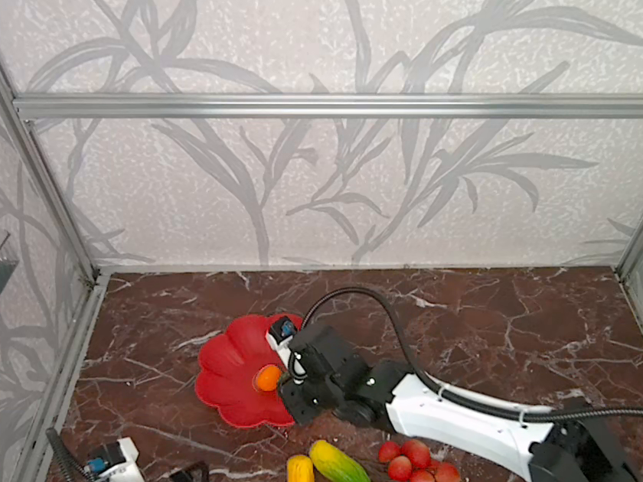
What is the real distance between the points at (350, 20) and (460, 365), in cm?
63.1
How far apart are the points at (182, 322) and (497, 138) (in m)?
0.709
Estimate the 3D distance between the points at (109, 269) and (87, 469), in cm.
71.9
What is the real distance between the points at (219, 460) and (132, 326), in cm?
36.5
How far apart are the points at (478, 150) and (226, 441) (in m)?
0.707
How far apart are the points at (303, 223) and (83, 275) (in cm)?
50.3
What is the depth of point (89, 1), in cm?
84.7
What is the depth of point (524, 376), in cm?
106.9
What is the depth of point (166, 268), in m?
1.253
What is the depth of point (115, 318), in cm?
115.4
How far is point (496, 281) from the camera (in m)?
1.228
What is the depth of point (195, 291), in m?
1.205
